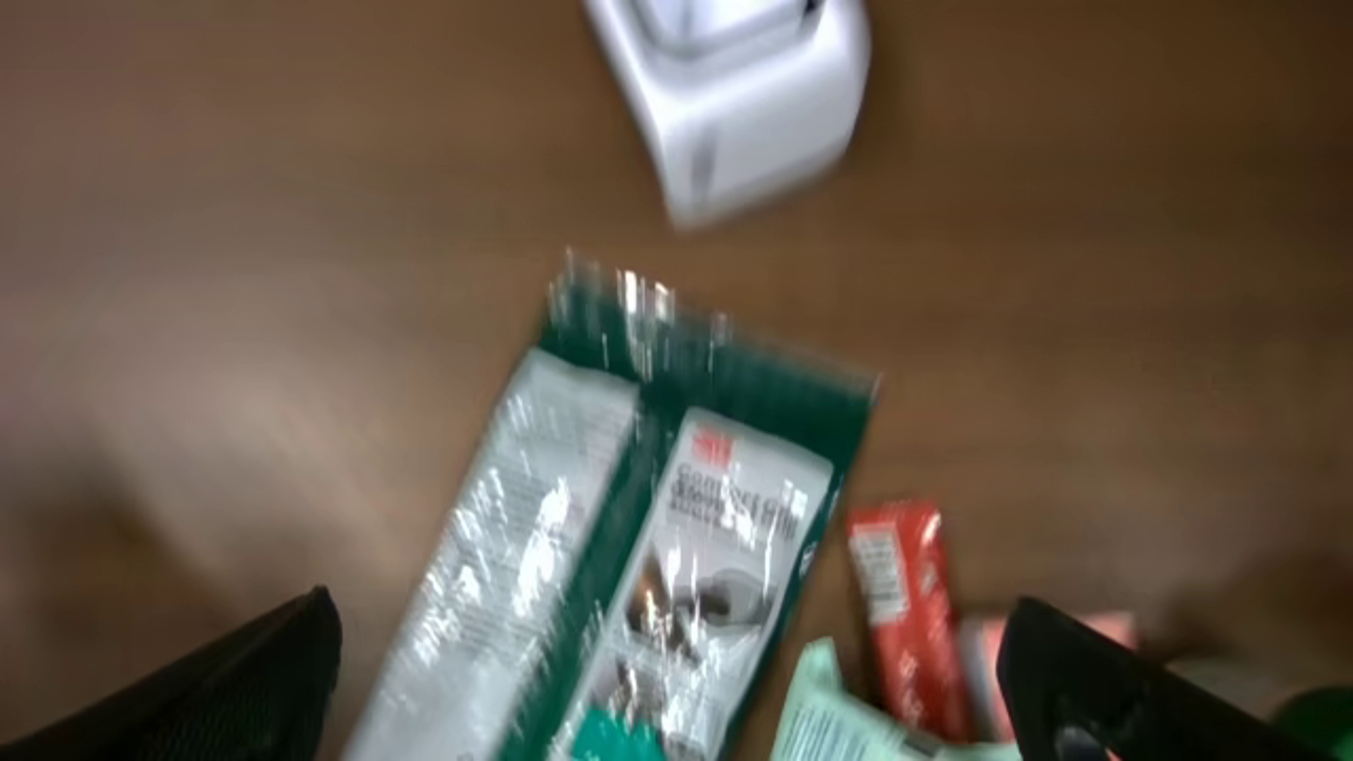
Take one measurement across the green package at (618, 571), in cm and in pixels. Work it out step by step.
Real size: about 13.7 cm
Edges: (457, 501), (777, 640)
Size in pixels = sqrt((777 - 457)^2 + (640 - 501)^2) = 349 px
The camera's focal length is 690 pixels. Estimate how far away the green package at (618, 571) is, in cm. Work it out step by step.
Depth = focal length * real size / size in pixels = 690 * 13.7 / 349 = 27.1 cm
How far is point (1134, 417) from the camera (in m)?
0.275
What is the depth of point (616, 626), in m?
0.260
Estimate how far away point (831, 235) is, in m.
0.300
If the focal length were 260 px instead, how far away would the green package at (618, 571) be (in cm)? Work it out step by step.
Depth = focal length * real size / size in pixels = 260 * 13.7 / 349 = 10.2 cm
